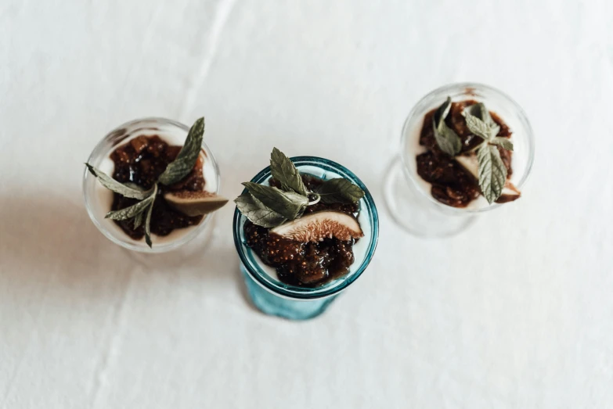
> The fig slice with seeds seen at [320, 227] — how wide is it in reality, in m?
0.016 m
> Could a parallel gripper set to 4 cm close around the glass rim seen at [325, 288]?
no
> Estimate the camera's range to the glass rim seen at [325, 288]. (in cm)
48.5 cm
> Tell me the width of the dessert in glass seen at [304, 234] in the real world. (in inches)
3.1 in
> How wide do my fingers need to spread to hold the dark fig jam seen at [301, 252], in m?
0.062 m
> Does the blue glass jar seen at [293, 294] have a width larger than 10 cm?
no
